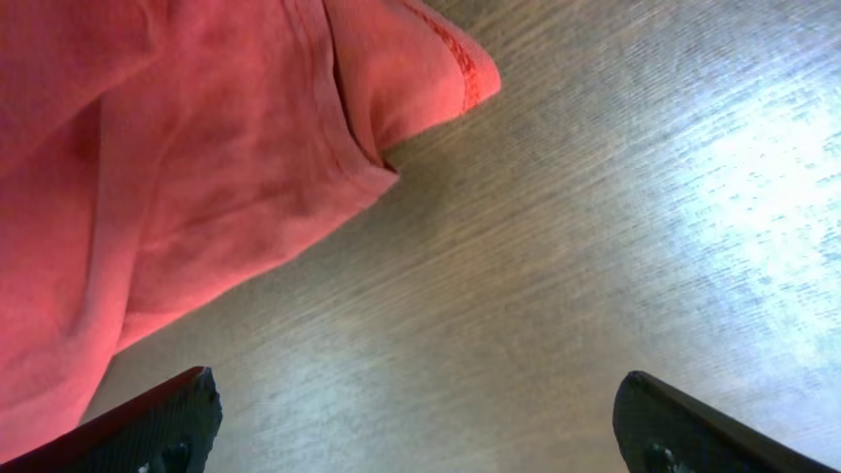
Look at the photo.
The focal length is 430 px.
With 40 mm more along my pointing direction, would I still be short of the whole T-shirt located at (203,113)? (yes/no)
yes
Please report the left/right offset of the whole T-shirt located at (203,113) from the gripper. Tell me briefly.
It's 67 mm left.
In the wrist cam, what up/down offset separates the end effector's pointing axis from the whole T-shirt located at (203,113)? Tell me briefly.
Roughly 51 mm up.
